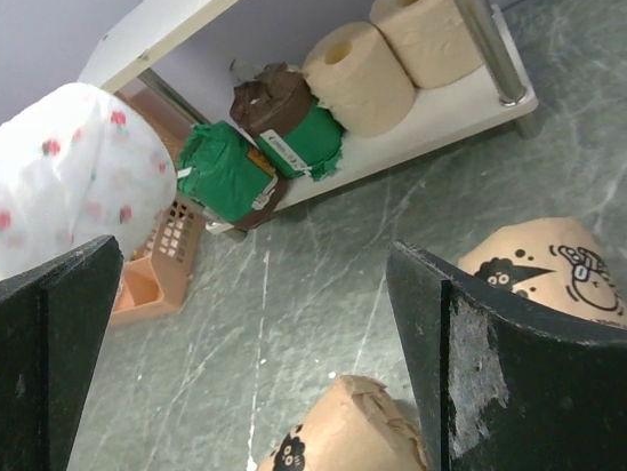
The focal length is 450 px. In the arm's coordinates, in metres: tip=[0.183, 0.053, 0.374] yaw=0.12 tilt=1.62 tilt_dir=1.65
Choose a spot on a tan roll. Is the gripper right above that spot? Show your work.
Tan roll: pixel (359, 77)
Spot straight below the gripper: (557, 457)
Error right in the image ≈ -0.030 m
Error up in the image ≈ 0.379 m
Image right, in the arm's axes = (cos(yaw), sin(yaw)) = (cos(0.12), sin(0.12)) = (0.993, 0.120)
Image up, in the arm's axes = (-sin(yaw), cos(yaw)) = (-0.120, 0.993)
Move = error right × image right + error up × image up = -0.030 × (0.993, 0.120) + 0.379 × (-0.120, 0.993) = (-0.075, 0.373) m
Target = tip + move = (0.183, 0.053) + (-0.075, 0.373) = (0.108, 0.426) m
Length of the move = √((-0.075)² + 0.373²) = 0.380 m
Lined up (within 0.02 m)? 0.380 ≥ 0.02, so no
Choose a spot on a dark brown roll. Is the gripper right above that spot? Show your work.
Dark brown roll: pixel (267, 104)
Spot straight below the gripper: (557, 457)
Error right in the image ≈ -0.144 m
Error up in the image ≈ 0.389 m
Image right, in the arm's axes = (cos(yaw), sin(yaw)) = (cos(0.12), sin(0.12)) = (0.993, 0.120)
Image up, in the arm's axes = (-sin(yaw), cos(yaw)) = (-0.120, 0.993)
Move = error right × image right + error up × image up = -0.144 × (0.993, 0.120) + 0.389 × (-0.120, 0.993) = (-0.190, 0.369) m
Target = tip + move = (0.183, 0.053) + (-0.190, 0.369) = (-0.007, 0.422) m
Length of the move = √((-0.190)² + 0.369²) = 0.415 m
Lined up (within 0.02 m)? 0.415 ≥ 0.02, so no
